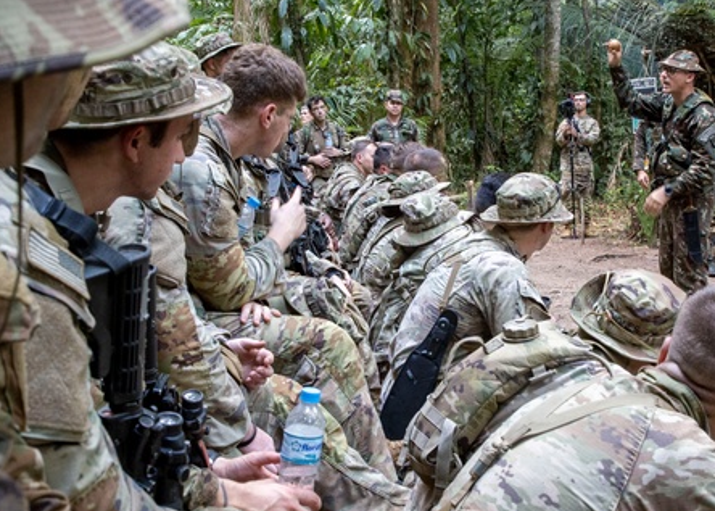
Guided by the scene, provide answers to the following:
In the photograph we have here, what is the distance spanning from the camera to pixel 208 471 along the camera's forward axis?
97.3 inches

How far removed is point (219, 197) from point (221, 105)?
0.99 metres

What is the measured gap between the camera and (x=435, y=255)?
5.22m

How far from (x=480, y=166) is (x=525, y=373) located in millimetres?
14851

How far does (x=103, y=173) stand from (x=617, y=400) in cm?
122

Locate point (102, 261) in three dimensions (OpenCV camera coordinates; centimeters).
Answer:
(-48, 1, 225)

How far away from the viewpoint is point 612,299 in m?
3.41

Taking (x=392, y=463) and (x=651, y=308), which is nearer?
(x=651, y=308)

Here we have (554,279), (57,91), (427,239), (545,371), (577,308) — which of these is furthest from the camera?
(554,279)

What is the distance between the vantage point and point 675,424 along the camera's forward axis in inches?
95.8

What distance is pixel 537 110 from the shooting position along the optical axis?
17.4 m

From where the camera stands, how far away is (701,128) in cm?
901

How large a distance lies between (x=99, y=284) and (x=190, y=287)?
1863mm

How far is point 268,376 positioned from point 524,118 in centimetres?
1417

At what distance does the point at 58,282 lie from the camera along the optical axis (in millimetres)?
1735

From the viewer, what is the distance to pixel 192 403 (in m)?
2.65

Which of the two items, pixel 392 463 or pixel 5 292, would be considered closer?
pixel 5 292

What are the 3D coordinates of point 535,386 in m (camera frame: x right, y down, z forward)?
(0.47, 0.34, 2.97)

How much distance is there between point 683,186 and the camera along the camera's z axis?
9.06 meters

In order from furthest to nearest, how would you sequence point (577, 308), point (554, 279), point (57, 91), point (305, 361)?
point (554, 279) > point (305, 361) > point (577, 308) > point (57, 91)

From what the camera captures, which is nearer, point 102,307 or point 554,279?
point 102,307

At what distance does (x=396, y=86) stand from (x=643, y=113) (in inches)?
150

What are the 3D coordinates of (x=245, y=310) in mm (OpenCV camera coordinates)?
(-407, 202, 4301)
